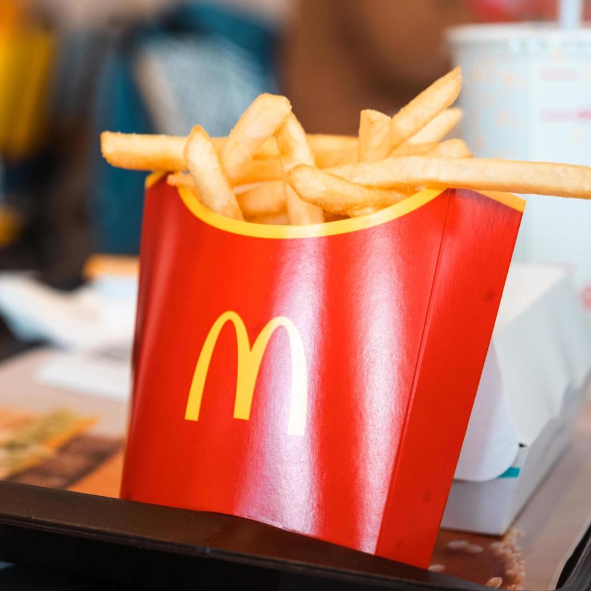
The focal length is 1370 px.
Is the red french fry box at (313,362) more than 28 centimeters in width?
nope
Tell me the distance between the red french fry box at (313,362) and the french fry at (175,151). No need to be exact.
8 centimeters
